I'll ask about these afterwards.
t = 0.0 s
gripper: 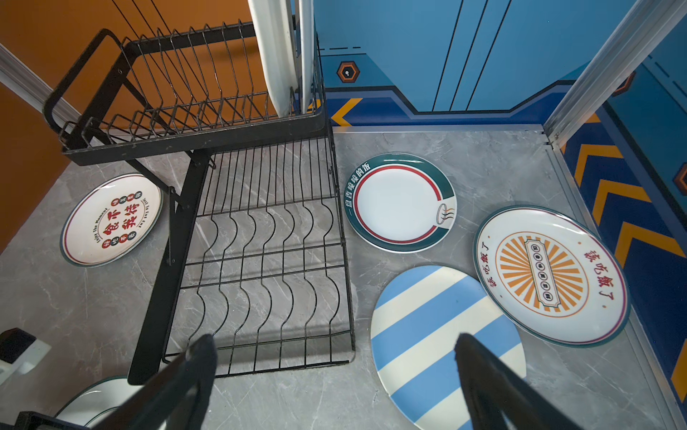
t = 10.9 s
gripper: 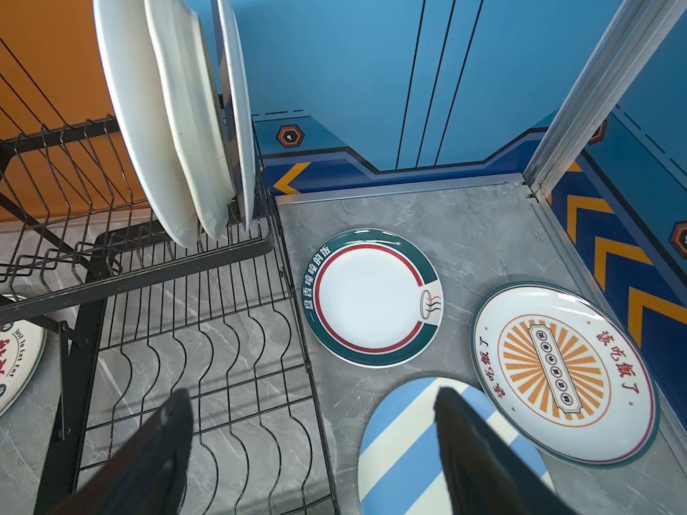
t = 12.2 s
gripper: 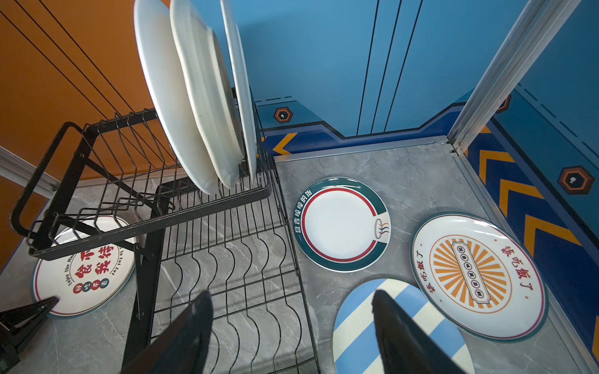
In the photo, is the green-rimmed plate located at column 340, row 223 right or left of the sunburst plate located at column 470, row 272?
left
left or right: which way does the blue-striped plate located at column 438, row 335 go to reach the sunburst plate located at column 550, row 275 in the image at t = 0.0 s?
right
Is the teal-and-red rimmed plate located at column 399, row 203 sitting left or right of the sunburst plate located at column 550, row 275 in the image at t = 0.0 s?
left
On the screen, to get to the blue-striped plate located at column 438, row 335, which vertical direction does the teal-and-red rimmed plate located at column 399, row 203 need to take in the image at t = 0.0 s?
down
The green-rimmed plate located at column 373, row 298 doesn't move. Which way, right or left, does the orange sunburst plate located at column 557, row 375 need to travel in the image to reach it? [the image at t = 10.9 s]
left
